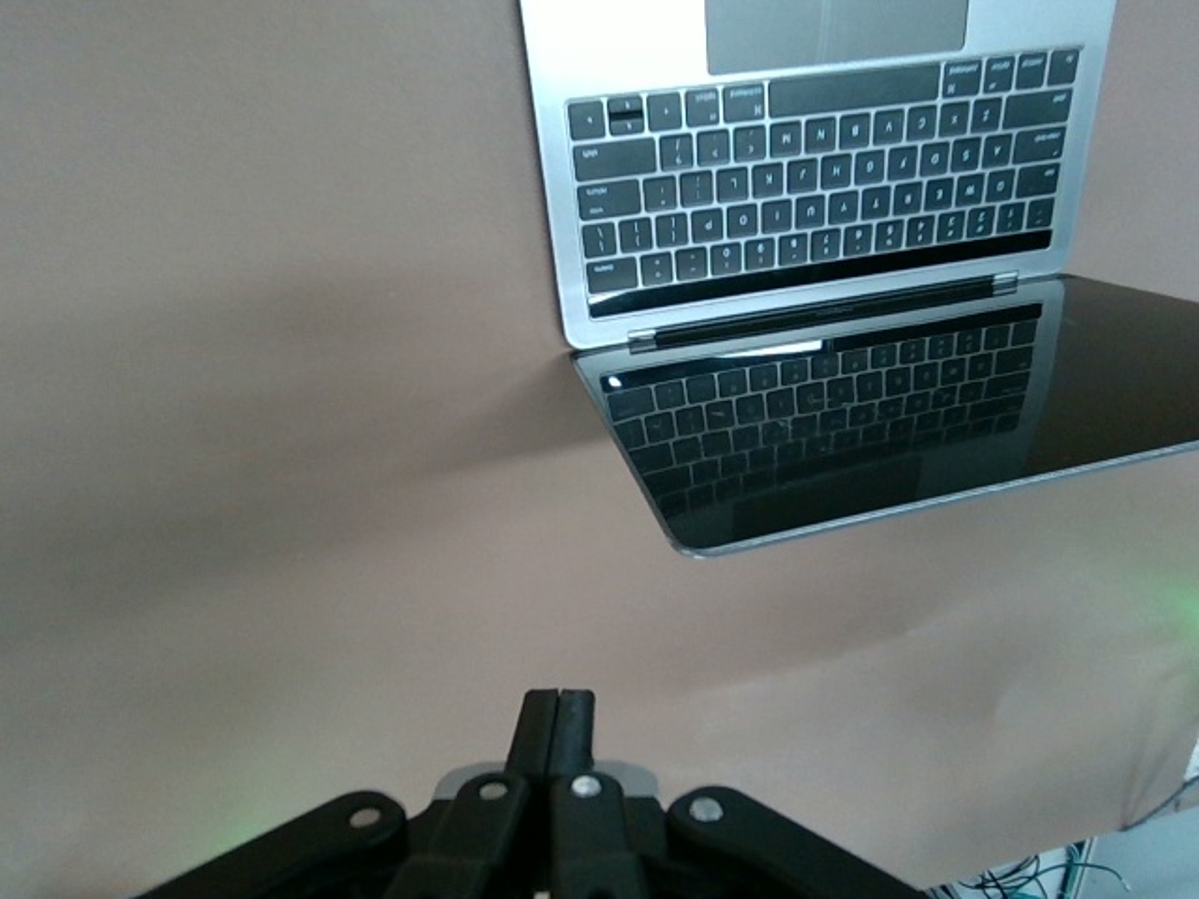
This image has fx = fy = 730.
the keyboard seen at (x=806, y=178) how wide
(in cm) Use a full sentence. Edge to edge, the keyboard seen at (x=806, y=178) spans 10.1 centimeters.
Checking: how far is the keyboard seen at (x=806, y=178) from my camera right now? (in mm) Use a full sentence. Relative to the camera, the keyboard seen at (x=806, y=178) sits at a depth of 373 millimeters.
